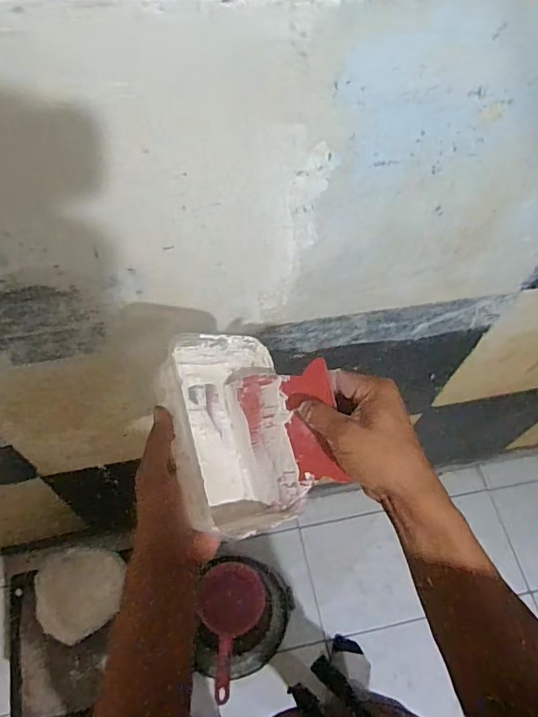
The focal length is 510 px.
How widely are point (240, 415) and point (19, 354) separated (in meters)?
0.317

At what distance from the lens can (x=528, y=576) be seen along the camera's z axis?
138.2cm

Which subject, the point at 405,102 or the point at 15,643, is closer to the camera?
the point at 405,102

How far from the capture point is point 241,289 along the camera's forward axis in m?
0.614

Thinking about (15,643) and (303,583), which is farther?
(303,583)

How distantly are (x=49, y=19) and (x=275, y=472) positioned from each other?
367 millimetres

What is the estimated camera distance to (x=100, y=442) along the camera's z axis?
0.890m

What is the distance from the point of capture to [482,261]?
2.172 feet

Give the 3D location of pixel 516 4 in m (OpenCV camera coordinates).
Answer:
(0.185, -0.263, 0.395)

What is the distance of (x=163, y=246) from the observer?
0.524 meters

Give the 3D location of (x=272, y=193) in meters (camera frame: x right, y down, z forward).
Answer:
(0.003, -0.156, 0.497)

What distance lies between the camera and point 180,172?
0.458 meters

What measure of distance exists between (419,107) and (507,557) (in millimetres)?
1357

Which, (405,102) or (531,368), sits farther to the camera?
(531,368)

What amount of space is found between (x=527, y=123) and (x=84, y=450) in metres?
0.790

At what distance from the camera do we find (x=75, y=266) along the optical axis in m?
0.520

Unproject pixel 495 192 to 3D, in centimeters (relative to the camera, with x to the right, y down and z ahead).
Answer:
(24.4, -17.8, 56.1)

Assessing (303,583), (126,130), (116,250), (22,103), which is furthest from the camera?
(303,583)

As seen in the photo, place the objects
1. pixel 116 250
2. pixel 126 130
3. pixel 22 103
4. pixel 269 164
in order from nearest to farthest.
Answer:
pixel 22 103
pixel 126 130
pixel 269 164
pixel 116 250

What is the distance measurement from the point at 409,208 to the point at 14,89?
0.374 m

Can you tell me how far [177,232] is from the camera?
0.513 m

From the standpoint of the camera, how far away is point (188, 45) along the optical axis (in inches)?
14.71

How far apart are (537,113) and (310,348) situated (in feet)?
1.294
